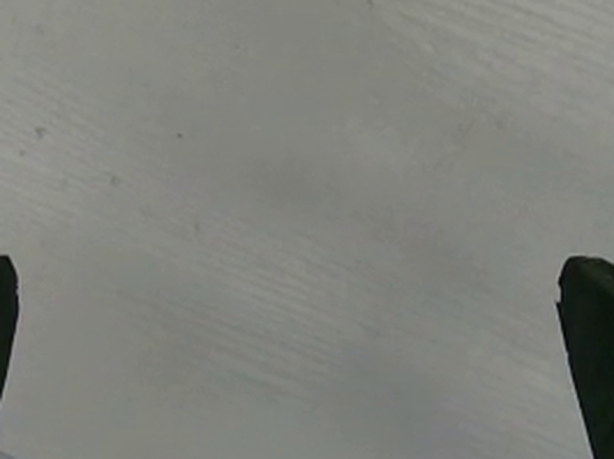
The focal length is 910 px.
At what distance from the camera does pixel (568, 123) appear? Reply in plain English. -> About 29.8 cm.
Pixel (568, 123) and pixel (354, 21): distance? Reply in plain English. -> Roughly 7.8 cm in a straight line.
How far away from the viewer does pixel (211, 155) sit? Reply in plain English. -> 31.0 cm.
